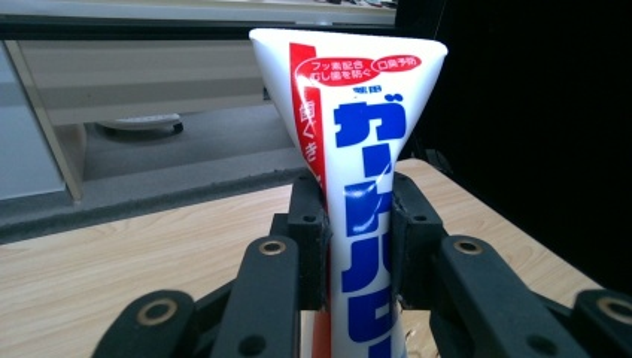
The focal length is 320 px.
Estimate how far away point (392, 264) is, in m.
0.089
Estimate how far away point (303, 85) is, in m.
0.086
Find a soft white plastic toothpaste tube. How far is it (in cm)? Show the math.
Position in the image: (349, 82)
Opposite edges: (329, 294), (349, 35)
Apparent span = √((349 − 329)² + (294 − 35)²) = 260 px
Actual span ≈ 7.2 cm
Depth = focal length × actual span / apparent span = 320 × 7.2 / 260 = 8.9 cm
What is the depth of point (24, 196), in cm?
120.6
